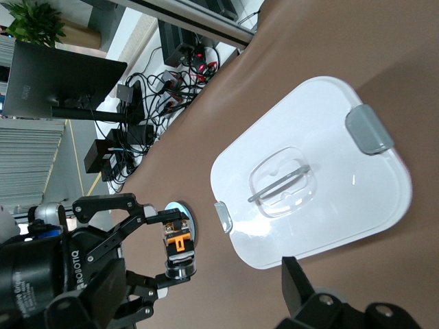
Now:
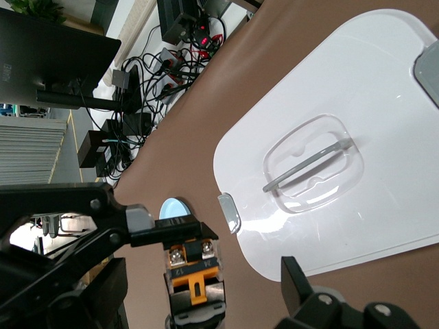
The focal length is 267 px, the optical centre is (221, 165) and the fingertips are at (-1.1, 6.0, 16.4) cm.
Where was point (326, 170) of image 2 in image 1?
[293, 187]
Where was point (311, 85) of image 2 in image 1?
[281, 124]
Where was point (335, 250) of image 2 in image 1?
[299, 245]
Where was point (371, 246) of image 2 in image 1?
[322, 241]
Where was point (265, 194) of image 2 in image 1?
[251, 203]
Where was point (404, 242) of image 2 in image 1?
[342, 238]
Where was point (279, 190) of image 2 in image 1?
[260, 200]
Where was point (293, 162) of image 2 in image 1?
[270, 180]
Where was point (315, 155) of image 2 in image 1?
[286, 176]
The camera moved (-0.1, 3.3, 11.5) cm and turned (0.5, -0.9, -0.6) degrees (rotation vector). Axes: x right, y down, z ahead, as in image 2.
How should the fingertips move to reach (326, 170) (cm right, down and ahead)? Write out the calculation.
In image 1: (293, 187)
Lens distortion: small
Corrected for the turn = (293, 187) rotated by (-0.5, 0.9, 0.6) degrees = (297, 190)
Disparity in x = 297 - 326 = -29 px
Pixels from centre = 297 - 221 = 76 px
Depth = (focal length × move right - pixels from centre × move ahead) / disparity = (267 × (-0.1) - 76 × 11.5) / (-29) = (-26.7 - 874) / (-29) = -900.7 / (-29) = 31.1 cm
Right of the camera ≈ 12.4 cm
Down from the camera ≈ 0.6 cm
Offset = (right, down, depth) - fingertips = (12.4, 0.6, 31.1) - (-1.1, 6.0, 16.4) = (13.5, -5.4, 14.7) cm
Is that point where the fingertips would close? no
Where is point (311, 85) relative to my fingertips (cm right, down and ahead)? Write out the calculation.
In image 1: (281, 124)
Lens distortion: small
Corrected for the turn = (281, 124) rotated by (-0.5, 0.9, 0.6) degrees = (286, 127)
Disparity in y = 127 - 85 = 42 px
Pixels from centre = 127 - 165 = -38 px
Depth = (focal length × move down - pixels from centre × move ahead) / disparity = (267 × 3.3 - (-38) × 11.5) / 42 = (881.1 - (-437)) / 42 = 1318.1 / 42 = 31.4 cm
Right of the camera = (x - centre x) × depth / focal length = (311 - 221) × 31.4 / 267 = 10.6 cm
Down from the camera = (y - centre y) × depth / focal length = (85 - 165) × 31.4 / 267 = -9.4 cm
Offset = (right, down, depth) - fingertips = (10.6, -9.4, 31.4) - (-1.1, 6.0, 16.4) = (11.7, -15.4, 15.0) cm
Is that point where the fingertips would close? no
